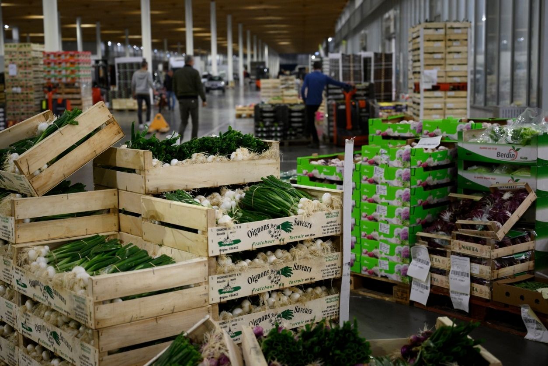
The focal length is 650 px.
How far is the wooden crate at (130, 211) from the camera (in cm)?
436.3
